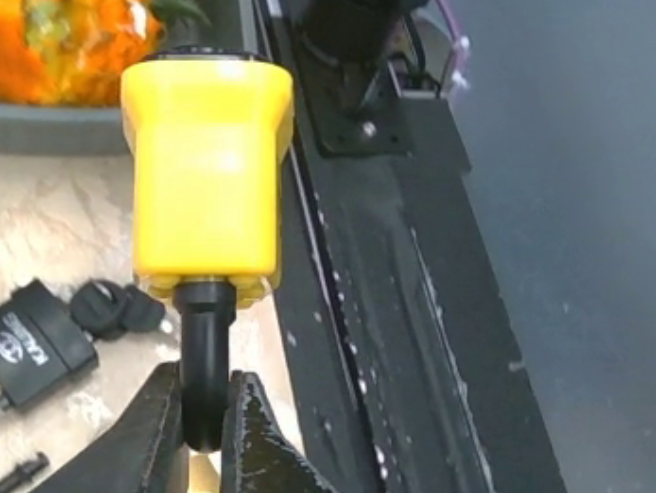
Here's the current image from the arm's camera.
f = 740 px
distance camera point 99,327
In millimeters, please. 376 mm
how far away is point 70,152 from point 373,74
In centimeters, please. 22.0 cm
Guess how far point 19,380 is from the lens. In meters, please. 0.342 m
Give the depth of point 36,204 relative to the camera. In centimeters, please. 41.7 cm
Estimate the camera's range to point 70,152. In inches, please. 17.0 in
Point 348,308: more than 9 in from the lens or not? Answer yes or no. yes
